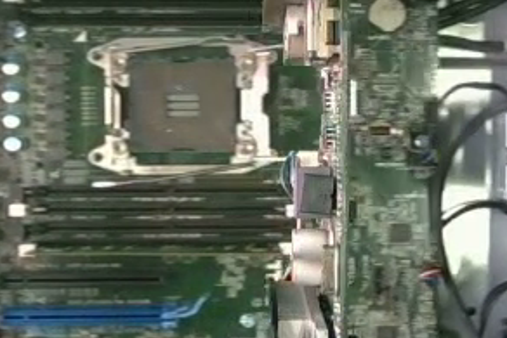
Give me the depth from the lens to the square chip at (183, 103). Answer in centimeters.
about 37.7 centimeters
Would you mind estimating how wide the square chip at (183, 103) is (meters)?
about 0.061 meters
